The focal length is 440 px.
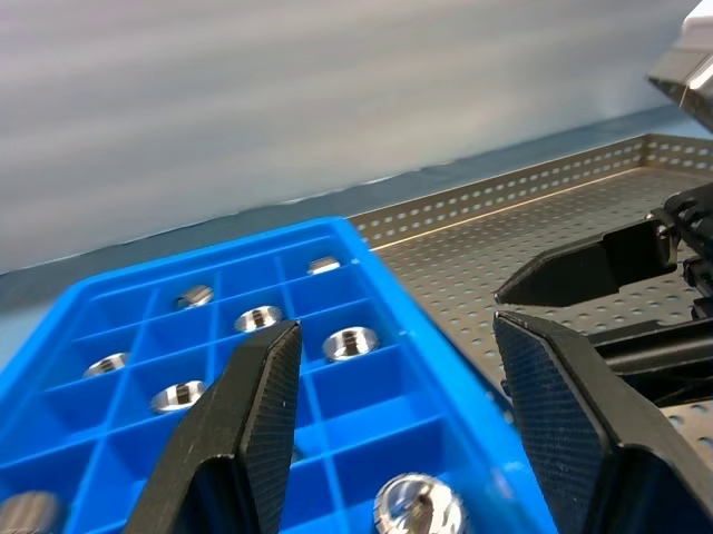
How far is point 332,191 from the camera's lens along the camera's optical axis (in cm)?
73.8

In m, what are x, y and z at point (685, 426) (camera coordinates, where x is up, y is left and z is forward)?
(-0.074, -0.153, 0.203)

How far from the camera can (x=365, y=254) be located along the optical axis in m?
0.322

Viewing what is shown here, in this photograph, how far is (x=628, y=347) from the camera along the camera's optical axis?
0.439ft

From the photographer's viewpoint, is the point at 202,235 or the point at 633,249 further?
the point at 202,235

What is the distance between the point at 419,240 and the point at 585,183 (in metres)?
0.248

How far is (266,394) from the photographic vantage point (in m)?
0.076

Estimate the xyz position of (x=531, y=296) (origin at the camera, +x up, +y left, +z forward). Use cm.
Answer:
(-1.3, -8.1, 20.4)

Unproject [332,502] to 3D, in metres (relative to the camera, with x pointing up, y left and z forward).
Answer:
(-0.100, 0.011, 0.187)

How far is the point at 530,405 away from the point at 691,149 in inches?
22.93

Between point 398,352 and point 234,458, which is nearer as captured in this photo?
point 234,458

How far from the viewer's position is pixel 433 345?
207mm

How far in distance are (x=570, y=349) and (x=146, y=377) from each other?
26.3 cm

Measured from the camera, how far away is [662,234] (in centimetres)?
17.4

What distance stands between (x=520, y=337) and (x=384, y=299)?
162 mm

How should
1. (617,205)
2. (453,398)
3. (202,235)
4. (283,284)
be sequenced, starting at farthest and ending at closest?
(202,235) > (617,205) > (283,284) > (453,398)

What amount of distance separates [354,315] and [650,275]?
0.170m

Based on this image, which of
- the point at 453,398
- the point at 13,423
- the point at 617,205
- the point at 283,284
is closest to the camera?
the point at 453,398

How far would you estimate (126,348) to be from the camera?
1.047 feet

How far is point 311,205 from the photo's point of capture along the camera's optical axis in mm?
690

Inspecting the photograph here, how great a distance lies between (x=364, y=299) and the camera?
29.5cm

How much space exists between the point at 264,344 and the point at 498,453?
10.4 centimetres
